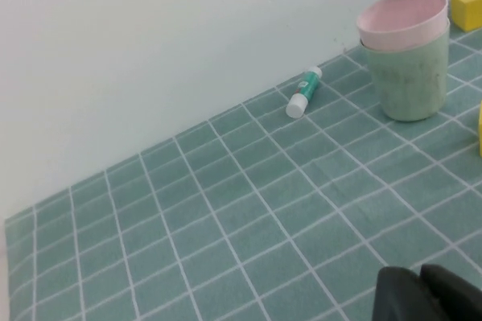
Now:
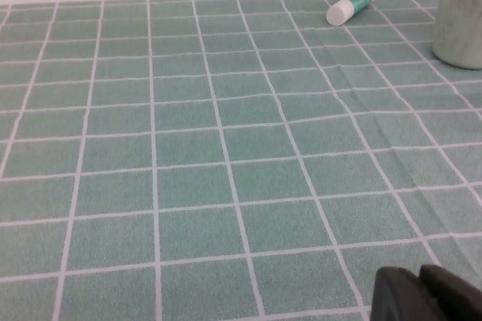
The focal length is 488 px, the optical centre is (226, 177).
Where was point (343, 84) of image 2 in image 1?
[323, 178]
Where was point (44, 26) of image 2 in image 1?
[68, 217]
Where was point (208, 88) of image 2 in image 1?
[217, 227]
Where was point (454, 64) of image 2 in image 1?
[406, 121]
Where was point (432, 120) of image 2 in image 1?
[405, 188]
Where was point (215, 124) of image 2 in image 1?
[235, 263]
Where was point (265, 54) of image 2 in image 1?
[251, 171]
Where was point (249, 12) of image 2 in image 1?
[224, 132]
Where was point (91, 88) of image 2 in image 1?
[127, 266]
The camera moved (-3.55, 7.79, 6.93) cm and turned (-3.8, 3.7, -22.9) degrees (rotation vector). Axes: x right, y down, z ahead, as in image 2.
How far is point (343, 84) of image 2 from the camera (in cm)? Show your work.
In image 1: (323, 178)
Lens distortion: small
With the camera's turn undone = (323, 178) rotated by (3.8, -3.7, 22.9) degrees = (290, 178)
Parallax in y = 178 - 84 = 94 px
Pixels from centre = 178 - 177 = 1 px
Depth = (focal length * move down - pixels from centre * move ahead) / parallax = (488 * 7.79 - 1 * 6.93) / 94 = (3801.52 - 6.93) / 94 = 3794.59 / 94 = 40.4 cm
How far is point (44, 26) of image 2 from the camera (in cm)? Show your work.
In image 1: (68, 217)
Lens distortion: small
With the camera's turn undone = (68, 217) rotated by (3.8, -3.7, 22.9) degrees = (36, 113)
Parallax in y = 113 - 26 = 87 px
Pixels from centre = 113 - 177 = -64 px
Depth = (focal length * move down - pixels from centre * move ahead) / parallax = (488 * 7.79 - (-64) * 6.93) / 87 = (3801.52 - (-443.52)) / 87 = 4245.04 / 87 = 48.8 cm
